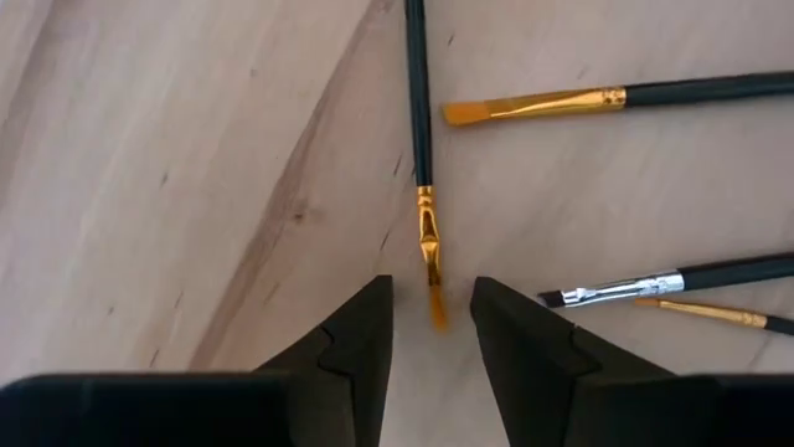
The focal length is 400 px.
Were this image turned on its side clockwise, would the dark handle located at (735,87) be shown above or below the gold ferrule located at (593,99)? below
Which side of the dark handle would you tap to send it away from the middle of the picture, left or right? left
